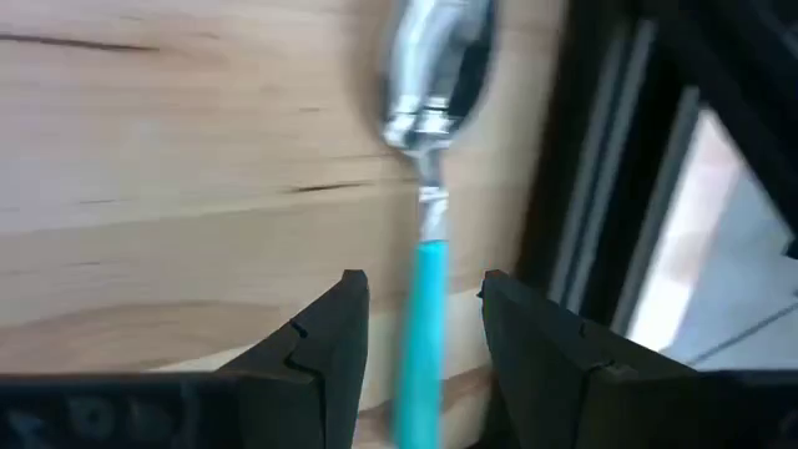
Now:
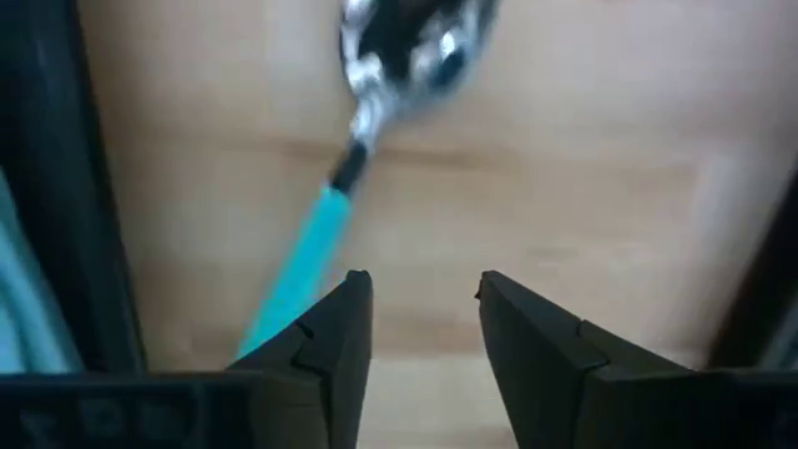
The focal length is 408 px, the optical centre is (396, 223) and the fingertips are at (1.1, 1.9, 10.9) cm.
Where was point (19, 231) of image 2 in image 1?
out of view
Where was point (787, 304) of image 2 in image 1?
[564, 212]
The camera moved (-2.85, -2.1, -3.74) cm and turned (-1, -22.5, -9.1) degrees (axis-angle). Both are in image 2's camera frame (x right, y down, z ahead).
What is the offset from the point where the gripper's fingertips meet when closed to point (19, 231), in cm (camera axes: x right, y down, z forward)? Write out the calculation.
In image 1: out of view, so can't triangulate
Depth by eye ≈ 11.1 cm
Right of the camera = (x - centre x) * depth / focal length = (19 - 396) * 11.1 / 408 = -10.3 cm
Down from the camera = (y - centre y) * depth / focal length = (231 - 223) * 11.1 / 408 = 0.2 cm
From the fingertips = (right, down, depth) - fingertips = (-10.3, 0.2, 11.1) - (1.1, 1.9, 10.9) = (-11.4, -1.7, 0.2) cm
Is that point where the fingertips would close? no
